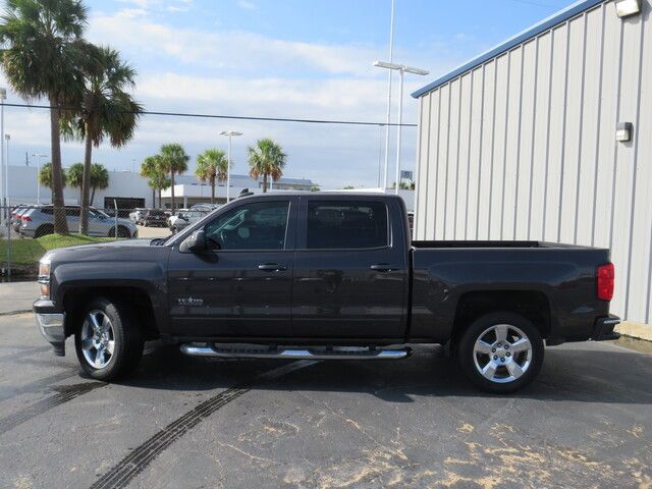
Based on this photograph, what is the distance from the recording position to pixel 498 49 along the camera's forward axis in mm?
10836

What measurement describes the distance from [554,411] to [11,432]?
4406mm

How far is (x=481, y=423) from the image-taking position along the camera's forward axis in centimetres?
468

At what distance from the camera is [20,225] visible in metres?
23.2

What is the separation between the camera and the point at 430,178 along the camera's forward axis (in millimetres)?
13477

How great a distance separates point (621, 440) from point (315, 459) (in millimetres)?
2363

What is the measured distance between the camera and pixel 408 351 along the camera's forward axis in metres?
5.25

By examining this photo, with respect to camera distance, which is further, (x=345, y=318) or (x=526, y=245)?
(x=526, y=245)

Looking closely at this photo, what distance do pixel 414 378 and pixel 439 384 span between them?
0.99 ft

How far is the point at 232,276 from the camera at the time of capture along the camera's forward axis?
533 cm

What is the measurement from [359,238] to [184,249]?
163 cm

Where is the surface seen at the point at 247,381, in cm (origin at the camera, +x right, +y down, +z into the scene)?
(-79, 136, 573)

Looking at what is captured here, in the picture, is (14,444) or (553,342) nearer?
(14,444)

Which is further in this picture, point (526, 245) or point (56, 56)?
point (56, 56)

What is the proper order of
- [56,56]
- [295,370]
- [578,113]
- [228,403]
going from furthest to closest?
[56,56], [578,113], [295,370], [228,403]

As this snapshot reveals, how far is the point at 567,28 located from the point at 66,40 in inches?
747

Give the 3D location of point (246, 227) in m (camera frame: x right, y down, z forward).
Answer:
(-0.77, -0.16, 5.53)

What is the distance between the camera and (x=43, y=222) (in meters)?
23.4

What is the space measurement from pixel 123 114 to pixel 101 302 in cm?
1978

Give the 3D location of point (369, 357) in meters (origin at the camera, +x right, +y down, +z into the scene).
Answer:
(0.39, 1.02, 5.23)

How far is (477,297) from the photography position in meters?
5.38

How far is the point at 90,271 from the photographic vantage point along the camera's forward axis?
5.42 metres

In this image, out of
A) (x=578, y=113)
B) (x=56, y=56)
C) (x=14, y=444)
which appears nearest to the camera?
(x=14, y=444)
